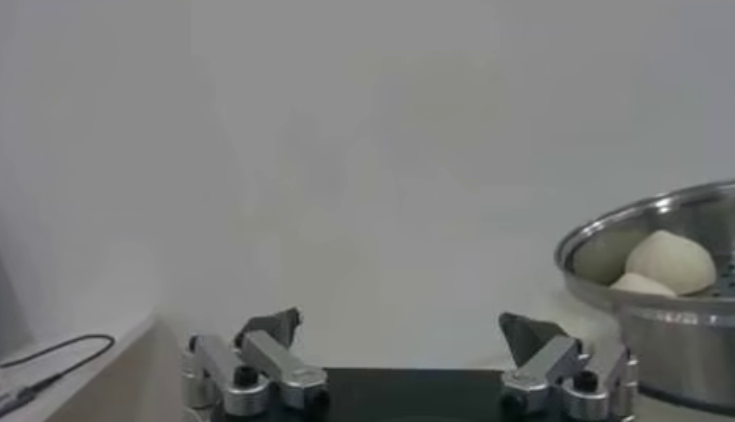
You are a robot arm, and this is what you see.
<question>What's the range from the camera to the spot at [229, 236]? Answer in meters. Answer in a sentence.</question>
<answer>From the viewpoint of this photo, the spot at [229, 236] is 0.753 m away.</answer>
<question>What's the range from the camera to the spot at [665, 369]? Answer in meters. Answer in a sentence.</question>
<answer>From the viewpoint of this photo, the spot at [665, 369] is 0.327 m away.</answer>
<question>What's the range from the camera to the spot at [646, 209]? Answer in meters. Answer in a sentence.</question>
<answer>From the viewpoint of this photo, the spot at [646, 209] is 0.518 m away.</answer>
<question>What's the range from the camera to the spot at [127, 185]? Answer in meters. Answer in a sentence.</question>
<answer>From the viewpoint of this photo, the spot at [127, 185] is 0.751 m away.</answer>
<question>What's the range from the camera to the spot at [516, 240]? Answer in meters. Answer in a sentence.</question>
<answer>From the viewpoint of this photo, the spot at [516, 240] is 0.727 m away.</answer>
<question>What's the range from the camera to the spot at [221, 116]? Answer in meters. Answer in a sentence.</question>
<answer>From the viewpoint of this photo, the spot at [221, 116] is 0.731 m away.</answer>
